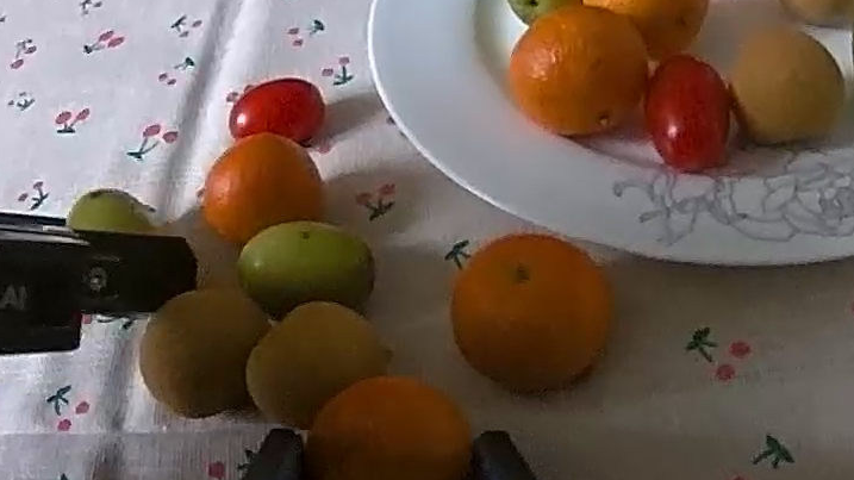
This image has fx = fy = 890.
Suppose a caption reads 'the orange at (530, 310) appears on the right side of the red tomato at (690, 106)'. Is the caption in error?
yes
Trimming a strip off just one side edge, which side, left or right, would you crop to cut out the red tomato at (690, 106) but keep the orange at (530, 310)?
right
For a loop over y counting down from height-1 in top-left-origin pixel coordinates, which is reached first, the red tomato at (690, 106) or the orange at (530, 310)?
the orange
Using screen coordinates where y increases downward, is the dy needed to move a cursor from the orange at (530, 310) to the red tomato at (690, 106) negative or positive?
negative
